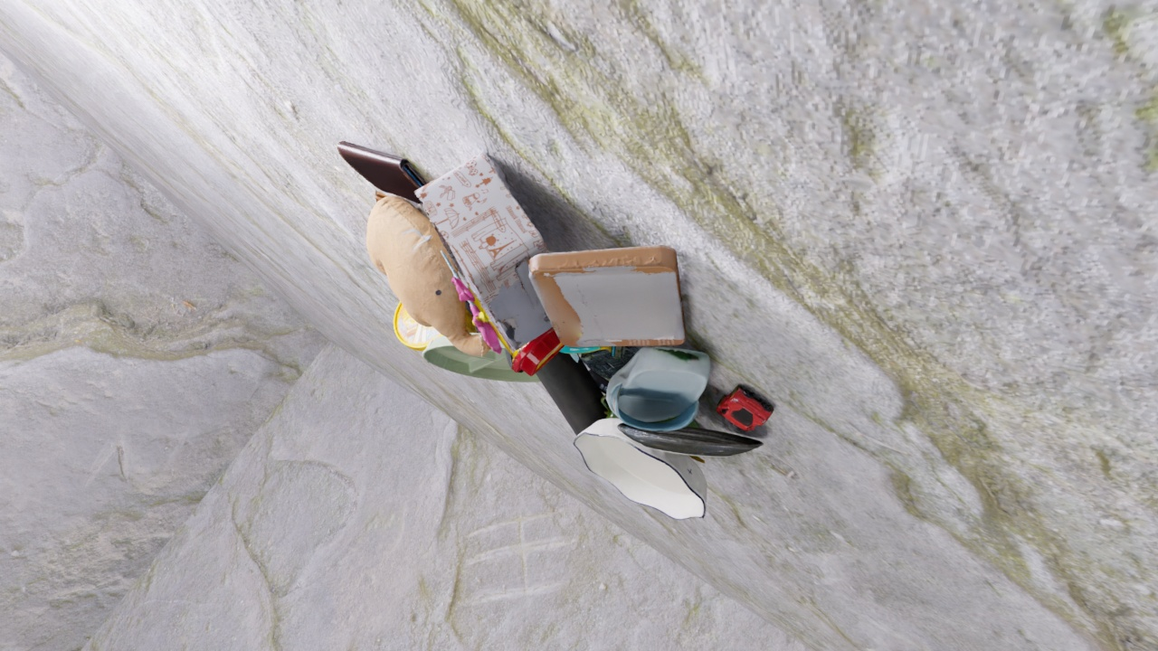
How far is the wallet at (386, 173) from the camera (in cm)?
100.0
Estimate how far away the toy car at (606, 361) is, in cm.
104.0
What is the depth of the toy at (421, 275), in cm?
97.3
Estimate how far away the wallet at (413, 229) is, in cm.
110.8
